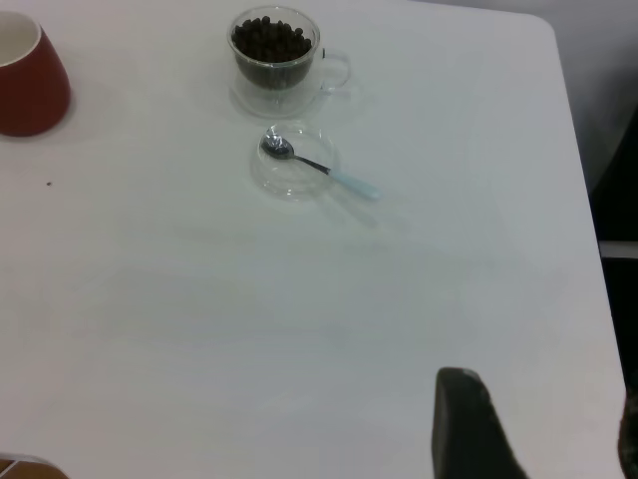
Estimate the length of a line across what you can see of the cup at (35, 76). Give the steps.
Real span ≈ 10.3 cm
Edges: (35, 21), (35, 134)
Apparent span = 134 - 21 = 113 px
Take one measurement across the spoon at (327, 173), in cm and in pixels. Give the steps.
Real span ≈ 12.7 cm
Edges: (262, 138), (375, 200)
Apparent span = √((375 - 262)² + (200 - 138)²) = 129 px
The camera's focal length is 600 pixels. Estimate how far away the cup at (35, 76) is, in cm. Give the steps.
Depth = focal length × real span / apparent span = 600 × 10.3 / 113 = 54.7 cm
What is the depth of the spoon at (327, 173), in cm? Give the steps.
Depth = focal length × real span / apparent span = 600 × 12.7 / 129 = 59.1 cm
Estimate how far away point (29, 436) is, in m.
0.440
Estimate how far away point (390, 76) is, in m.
0.661
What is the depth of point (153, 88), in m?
0.626
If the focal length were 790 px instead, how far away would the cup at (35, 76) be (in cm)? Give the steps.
Depth = focal length × real span / apparent span = 790 × 10.3 / 113 = 72.0 cm
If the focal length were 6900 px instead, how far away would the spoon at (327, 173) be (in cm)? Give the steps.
Depth = focal length × real span / apparent span = 6900 × 12.7 / 129 = 679.3 cm
